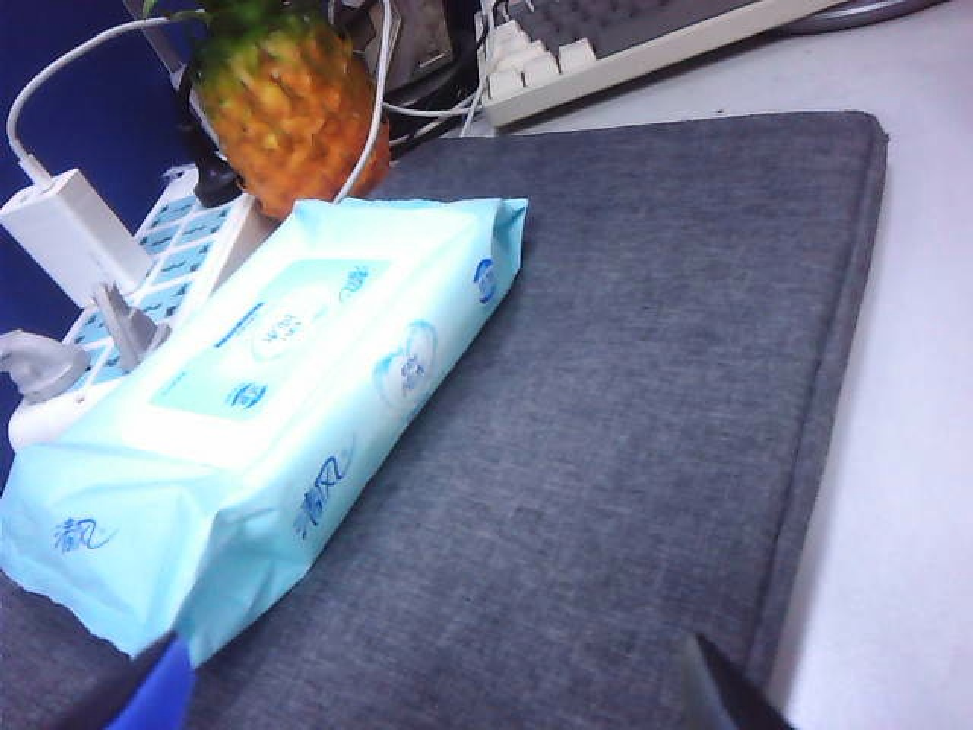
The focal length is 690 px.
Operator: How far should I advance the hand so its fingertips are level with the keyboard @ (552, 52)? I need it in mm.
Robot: Looks like 430mm.
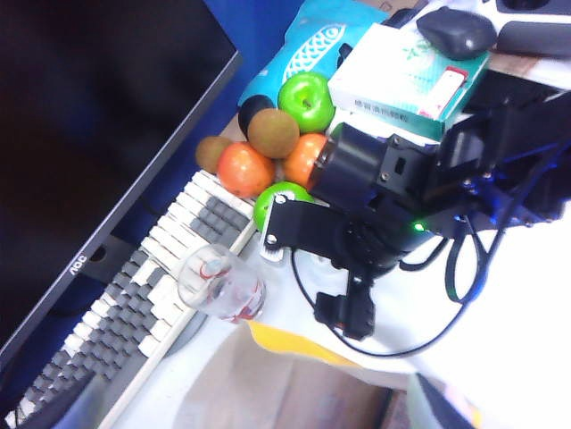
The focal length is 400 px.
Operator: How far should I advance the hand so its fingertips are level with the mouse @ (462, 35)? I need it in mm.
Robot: Looks like 402mm.
